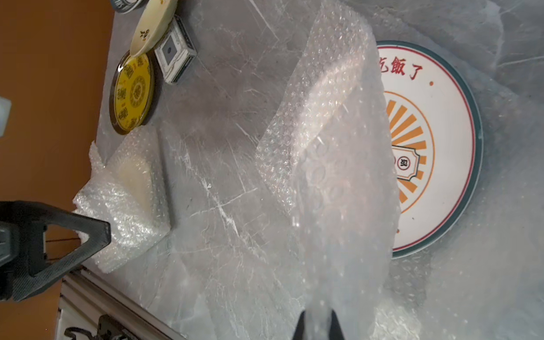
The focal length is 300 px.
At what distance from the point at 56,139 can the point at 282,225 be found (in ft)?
1.985

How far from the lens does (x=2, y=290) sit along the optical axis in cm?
24.6

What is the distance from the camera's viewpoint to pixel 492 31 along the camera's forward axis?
0.211m

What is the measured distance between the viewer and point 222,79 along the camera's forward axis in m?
0.438

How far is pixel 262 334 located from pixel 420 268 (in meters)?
0.202

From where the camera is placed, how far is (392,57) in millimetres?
261

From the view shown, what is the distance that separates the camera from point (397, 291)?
0.824 ft

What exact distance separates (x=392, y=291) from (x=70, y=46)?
79.2cm

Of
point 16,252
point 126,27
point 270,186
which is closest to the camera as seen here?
point 16,252

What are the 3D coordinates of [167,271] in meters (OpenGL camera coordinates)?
(-0.155, -0.144, -0.491)

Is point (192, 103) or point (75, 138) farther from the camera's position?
point (75, 138)

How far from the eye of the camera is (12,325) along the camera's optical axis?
0.701 m

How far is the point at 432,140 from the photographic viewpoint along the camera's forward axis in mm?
238

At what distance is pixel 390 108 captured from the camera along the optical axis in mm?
262

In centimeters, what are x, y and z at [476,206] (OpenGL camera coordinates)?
(16.2, -2.7, -21.3)

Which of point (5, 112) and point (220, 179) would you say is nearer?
point (5, 112)

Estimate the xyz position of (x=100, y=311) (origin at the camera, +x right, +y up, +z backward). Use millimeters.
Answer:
(-314, -247, -628)

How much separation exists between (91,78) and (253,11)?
512mm

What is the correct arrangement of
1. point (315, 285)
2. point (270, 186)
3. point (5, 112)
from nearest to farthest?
point (315, 285) < point (5, 112) < point (270, 186)

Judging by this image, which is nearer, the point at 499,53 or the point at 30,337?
the point at 499,53

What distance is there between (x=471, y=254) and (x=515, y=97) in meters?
0.119

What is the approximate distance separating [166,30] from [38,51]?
1.117ft

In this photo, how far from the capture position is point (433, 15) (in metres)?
0.245
